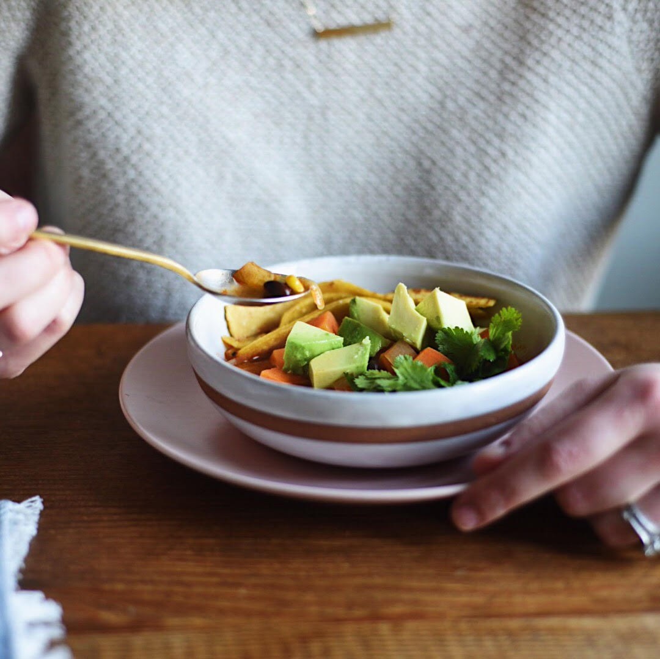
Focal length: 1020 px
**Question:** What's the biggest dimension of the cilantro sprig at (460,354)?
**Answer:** 7.9 centimetres

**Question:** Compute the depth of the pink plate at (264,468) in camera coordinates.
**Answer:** 42.8 centimetres

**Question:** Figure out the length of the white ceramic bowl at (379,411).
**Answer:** 14.6 centimetres

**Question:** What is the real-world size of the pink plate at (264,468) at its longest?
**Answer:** 21.0 centimetres

